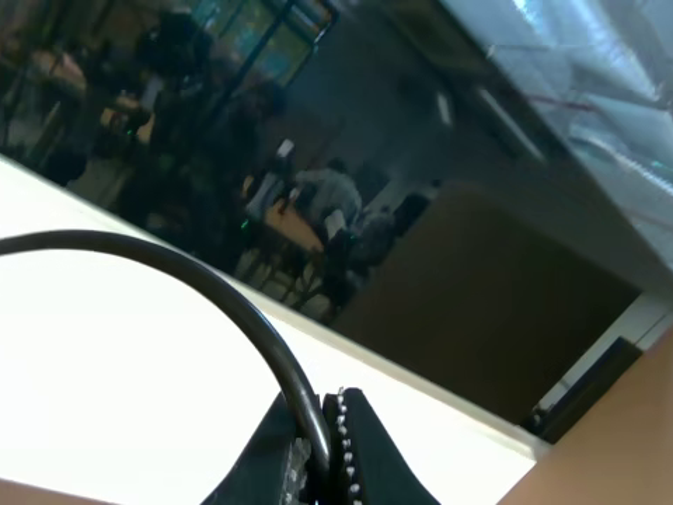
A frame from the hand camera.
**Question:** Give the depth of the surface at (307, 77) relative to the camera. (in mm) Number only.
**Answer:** 1268

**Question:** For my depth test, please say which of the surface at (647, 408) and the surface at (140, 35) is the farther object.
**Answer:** surface at (140, 35)

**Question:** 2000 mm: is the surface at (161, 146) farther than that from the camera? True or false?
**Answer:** false

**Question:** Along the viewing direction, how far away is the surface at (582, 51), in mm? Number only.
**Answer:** 2303

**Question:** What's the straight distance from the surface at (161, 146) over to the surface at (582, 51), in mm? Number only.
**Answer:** 2134

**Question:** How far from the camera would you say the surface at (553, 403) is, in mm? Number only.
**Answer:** 986

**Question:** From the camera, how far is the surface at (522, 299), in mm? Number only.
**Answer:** 1040

